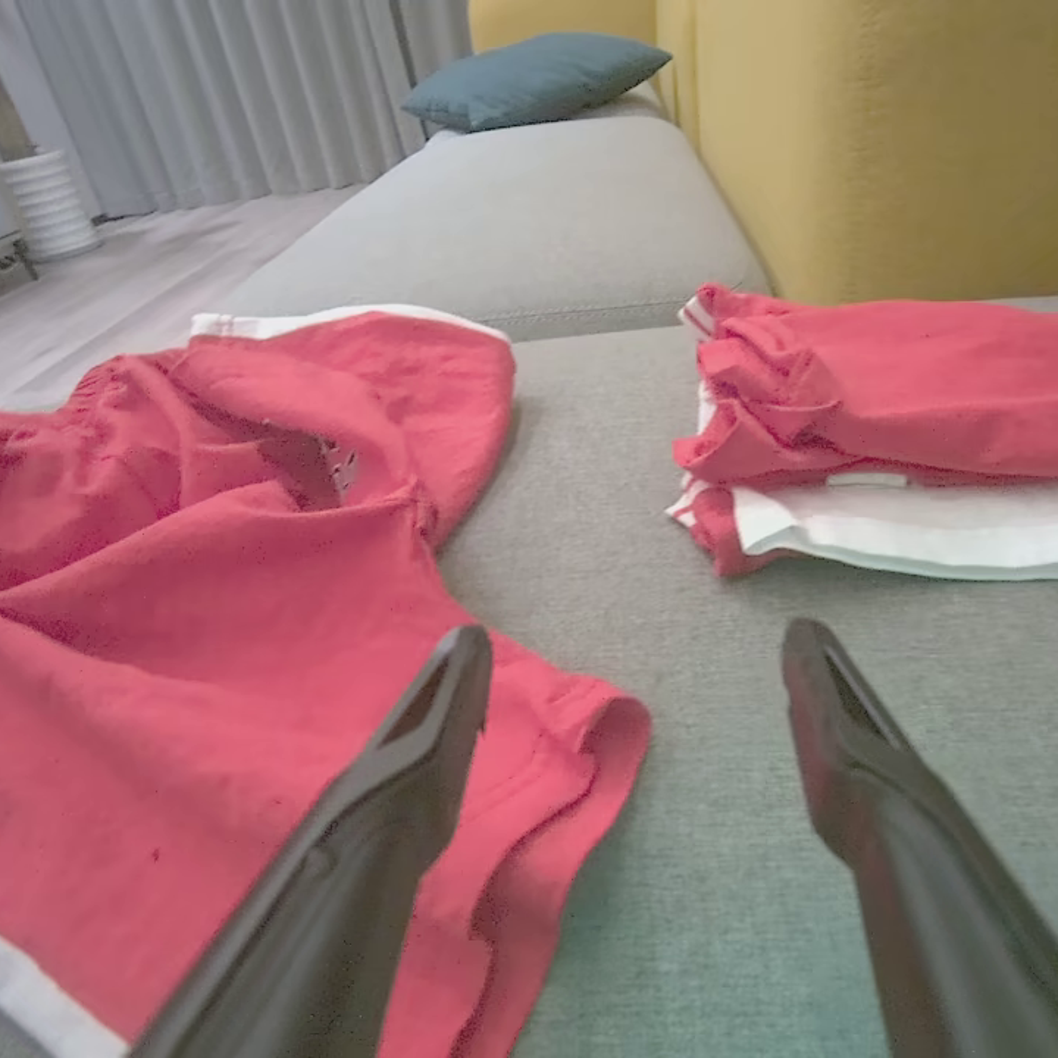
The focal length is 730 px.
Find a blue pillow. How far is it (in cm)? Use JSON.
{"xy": [529, 83], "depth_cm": 146.4}
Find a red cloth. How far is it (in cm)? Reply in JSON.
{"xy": [935, 391], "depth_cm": 24.5}
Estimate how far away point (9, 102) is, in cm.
270.4
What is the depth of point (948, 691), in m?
0.194
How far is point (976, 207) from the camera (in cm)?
50.4
